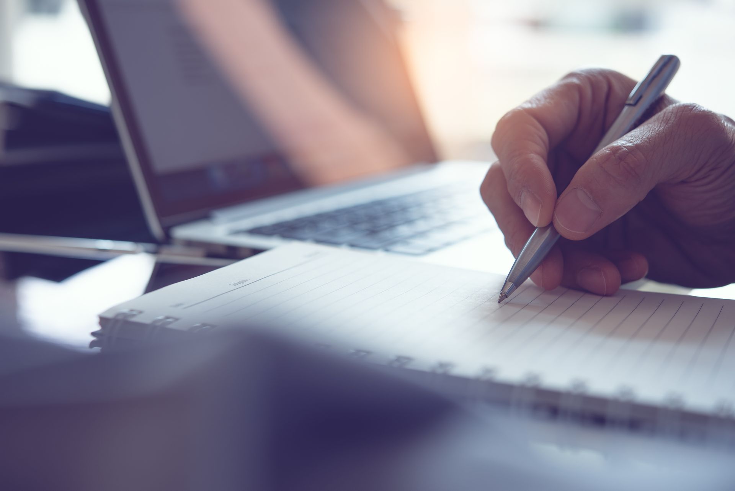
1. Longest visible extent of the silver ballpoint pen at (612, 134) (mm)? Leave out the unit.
134
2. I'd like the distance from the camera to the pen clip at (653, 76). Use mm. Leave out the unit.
402
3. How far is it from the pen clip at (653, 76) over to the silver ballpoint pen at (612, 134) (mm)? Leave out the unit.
35
